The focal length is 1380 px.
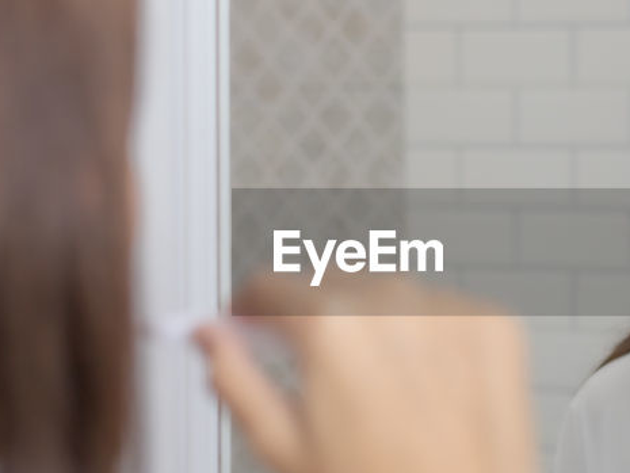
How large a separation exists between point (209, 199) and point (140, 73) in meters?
0.59

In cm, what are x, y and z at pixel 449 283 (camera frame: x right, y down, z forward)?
(10, 3, 101)

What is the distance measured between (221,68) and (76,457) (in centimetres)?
65

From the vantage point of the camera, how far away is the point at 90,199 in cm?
46

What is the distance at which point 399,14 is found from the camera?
3.30 ft

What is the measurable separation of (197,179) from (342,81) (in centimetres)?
14

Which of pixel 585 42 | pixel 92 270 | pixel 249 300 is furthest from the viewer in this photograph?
pixel 585 42

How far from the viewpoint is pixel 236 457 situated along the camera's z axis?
43.5 inches

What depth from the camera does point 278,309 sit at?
1.75 ft

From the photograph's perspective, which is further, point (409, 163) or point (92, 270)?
point (409, 163)

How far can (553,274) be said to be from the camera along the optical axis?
0.96m

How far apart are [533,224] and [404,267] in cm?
11

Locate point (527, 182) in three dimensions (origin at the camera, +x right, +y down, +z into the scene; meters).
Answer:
(0.15, -0.04, 0.95)

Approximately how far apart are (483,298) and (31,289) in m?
0.57

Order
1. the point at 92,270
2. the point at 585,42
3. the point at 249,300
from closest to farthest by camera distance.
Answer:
the point at 92,270, the point at 249,300, the point at 585,42

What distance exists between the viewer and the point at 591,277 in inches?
37.4

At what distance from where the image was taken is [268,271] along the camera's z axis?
109cm

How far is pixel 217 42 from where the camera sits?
1095 millimetres

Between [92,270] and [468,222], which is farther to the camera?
[468,222]

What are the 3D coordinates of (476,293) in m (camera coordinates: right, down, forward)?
(0.12, 0.04, 0.99)

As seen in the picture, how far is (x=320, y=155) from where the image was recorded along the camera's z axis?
1.05 meters
